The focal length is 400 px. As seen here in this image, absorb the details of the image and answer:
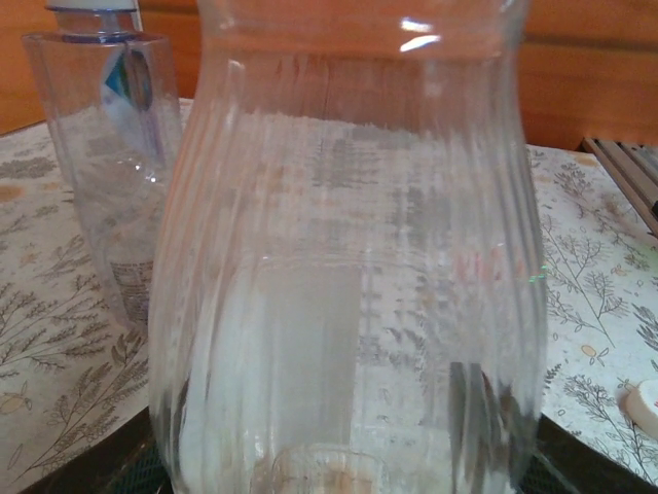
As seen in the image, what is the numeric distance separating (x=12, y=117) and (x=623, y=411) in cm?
71.2

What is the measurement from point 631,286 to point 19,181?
0.542 meters

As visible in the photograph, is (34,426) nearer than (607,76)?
Yes

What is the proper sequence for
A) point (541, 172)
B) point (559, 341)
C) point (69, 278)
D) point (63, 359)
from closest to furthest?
point (63, 359) < point (559, 341) < point (69, 278) < point (541, 172)

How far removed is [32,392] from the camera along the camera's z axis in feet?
0.652

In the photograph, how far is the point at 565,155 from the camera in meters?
0.517

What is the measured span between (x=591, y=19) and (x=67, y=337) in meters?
0.647

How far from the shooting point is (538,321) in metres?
0.256

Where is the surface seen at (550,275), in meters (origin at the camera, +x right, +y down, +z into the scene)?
(0.168, 0.022, 0.303)

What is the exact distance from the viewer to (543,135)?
1.913 feet

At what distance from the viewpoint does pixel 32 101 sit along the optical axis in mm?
554

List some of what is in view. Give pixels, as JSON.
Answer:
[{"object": "bottle", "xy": [350, 257]}]

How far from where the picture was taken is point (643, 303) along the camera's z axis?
0.281m

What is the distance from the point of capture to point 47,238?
0.308 metres

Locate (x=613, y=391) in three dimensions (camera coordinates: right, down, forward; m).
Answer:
(0.155, 0.079, 0.217)

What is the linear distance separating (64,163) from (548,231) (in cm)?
36.4

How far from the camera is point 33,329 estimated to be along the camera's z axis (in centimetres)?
23.3

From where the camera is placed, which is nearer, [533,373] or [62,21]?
[62,21]
